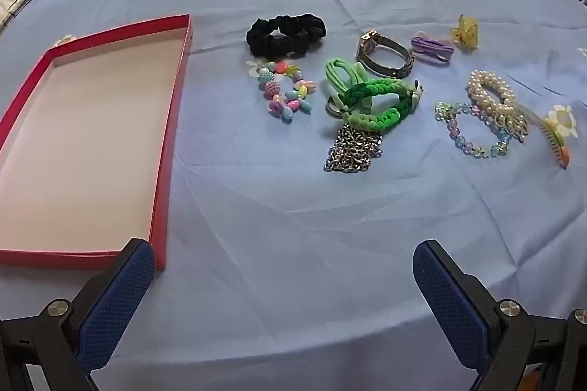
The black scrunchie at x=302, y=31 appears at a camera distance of 299 millimeters.
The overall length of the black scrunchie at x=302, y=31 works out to 82 millimeters.
